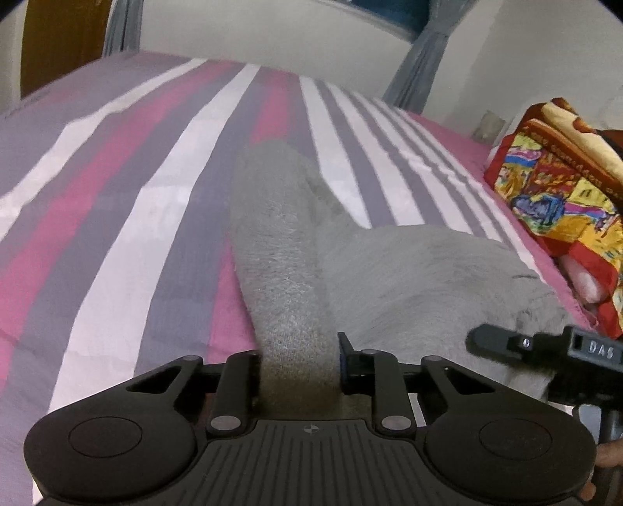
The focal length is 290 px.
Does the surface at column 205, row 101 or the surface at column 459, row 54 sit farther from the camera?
The surface at column 459, row 54
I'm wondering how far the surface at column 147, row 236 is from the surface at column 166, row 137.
Approximately 204 mm
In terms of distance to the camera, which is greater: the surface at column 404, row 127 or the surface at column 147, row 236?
The surface at column 404, row 127
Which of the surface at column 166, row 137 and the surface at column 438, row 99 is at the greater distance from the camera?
The surface at column 438, row 99
